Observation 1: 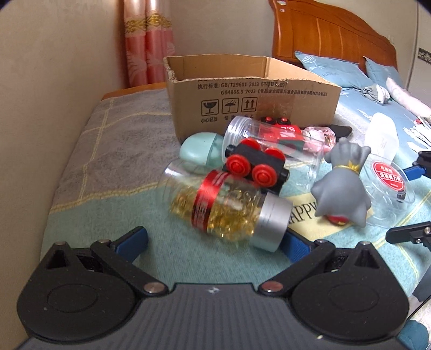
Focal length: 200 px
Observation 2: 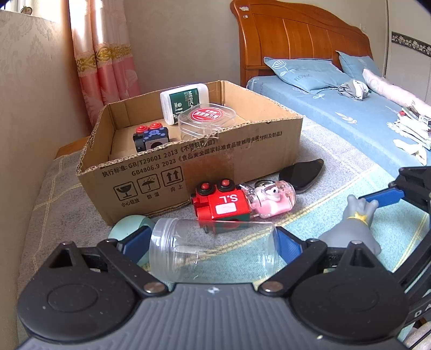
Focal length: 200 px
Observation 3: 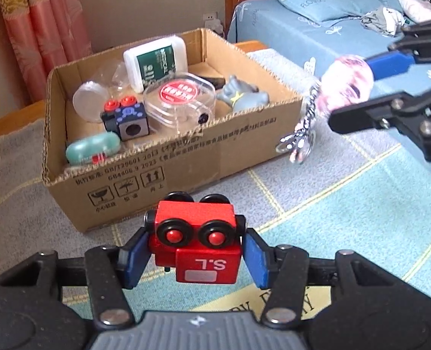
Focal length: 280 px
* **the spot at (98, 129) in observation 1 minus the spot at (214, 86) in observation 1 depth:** 7.1 centimeters.
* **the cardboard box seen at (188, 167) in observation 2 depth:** 19.6 centimeters.
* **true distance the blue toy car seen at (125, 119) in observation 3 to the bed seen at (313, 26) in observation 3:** 95.3 centimeters.
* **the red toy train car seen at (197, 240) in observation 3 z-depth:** 14.0 centimeters.
